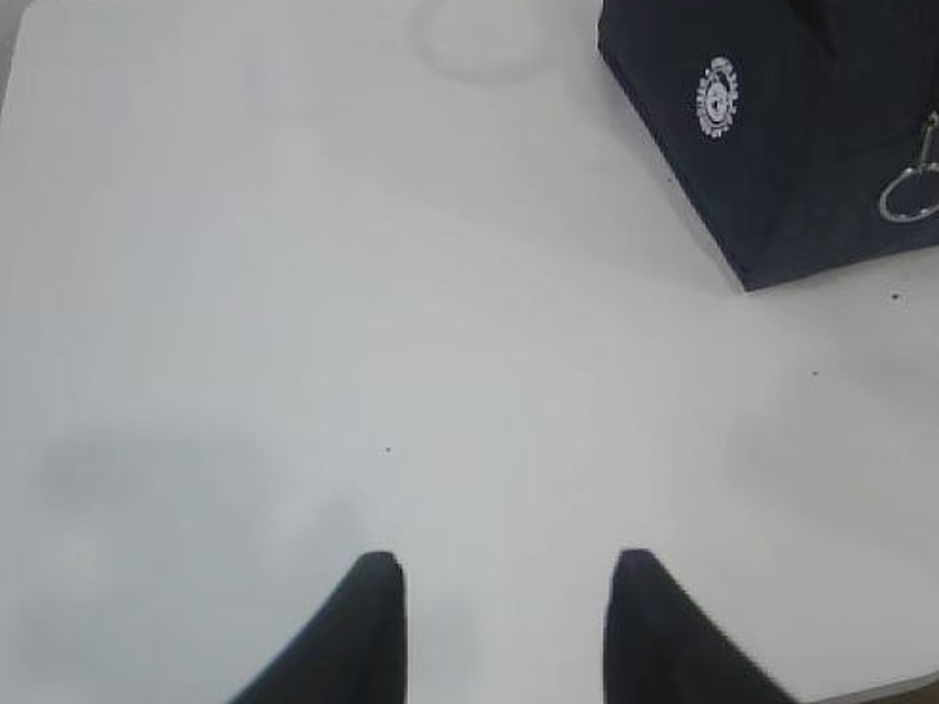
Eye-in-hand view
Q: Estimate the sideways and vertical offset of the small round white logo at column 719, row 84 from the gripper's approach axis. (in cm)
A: 10 cm to the right / 4 cm up.
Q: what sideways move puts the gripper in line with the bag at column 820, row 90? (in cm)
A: 13 cm to the right.
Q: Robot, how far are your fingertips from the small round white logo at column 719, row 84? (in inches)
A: Approximately 14 in.
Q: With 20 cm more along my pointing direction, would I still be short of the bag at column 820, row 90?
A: Yep.
